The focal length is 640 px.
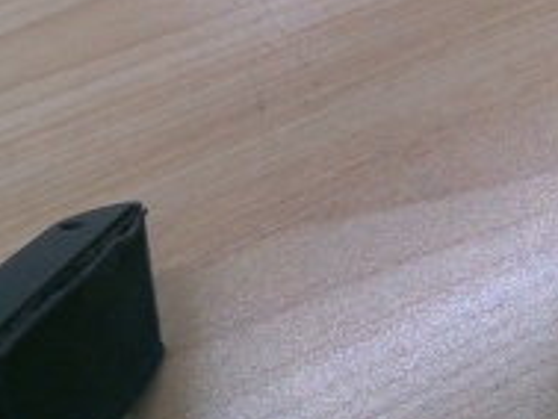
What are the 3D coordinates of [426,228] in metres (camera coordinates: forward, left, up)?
(0.106, -0.025, -0.003)

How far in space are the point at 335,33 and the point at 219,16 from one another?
0.023 m

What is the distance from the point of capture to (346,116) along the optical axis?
0.390 ft

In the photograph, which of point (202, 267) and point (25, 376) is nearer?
point (25, 376)

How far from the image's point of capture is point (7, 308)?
6.9 cm

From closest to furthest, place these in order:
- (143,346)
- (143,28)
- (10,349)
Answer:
1. (10,349)
2. (143,346)
3. (143,28)

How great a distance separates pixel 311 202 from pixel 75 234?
4.1 centimetres

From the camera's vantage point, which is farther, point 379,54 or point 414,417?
point 379,54

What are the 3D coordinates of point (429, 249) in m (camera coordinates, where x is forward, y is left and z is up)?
(0.104, -0.025, -0.007)

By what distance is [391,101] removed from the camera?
119mm

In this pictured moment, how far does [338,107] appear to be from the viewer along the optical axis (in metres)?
0.120

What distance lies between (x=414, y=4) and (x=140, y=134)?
59mm

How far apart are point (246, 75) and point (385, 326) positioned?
5.6 cm

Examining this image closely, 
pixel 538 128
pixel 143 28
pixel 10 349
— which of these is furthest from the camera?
pixel 143 28

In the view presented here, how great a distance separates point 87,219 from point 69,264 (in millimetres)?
12

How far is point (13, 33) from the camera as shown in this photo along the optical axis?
0.452 ft

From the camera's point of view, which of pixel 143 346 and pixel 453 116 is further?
pixel 453 116

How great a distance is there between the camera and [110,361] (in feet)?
0.268

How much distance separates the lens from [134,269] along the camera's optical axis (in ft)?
0.287

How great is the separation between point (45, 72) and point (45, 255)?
0.210 ft

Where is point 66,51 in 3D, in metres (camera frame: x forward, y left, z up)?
(0.134, 0.040, 0.030)

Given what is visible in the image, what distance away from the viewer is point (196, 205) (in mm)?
114

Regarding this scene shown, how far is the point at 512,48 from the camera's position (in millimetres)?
121
